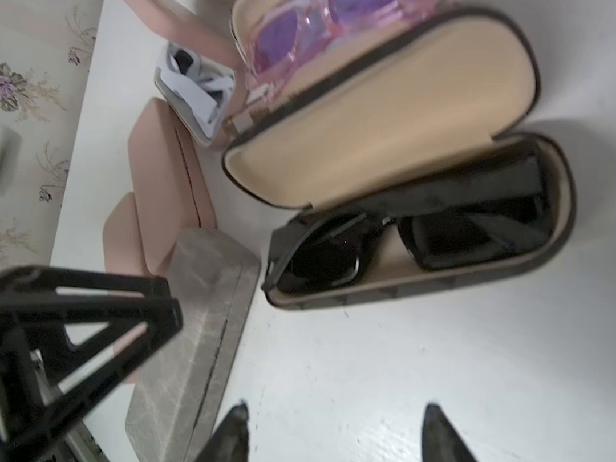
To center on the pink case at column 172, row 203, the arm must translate left.
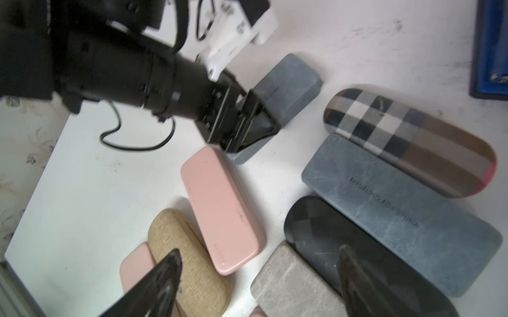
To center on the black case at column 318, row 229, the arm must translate right.
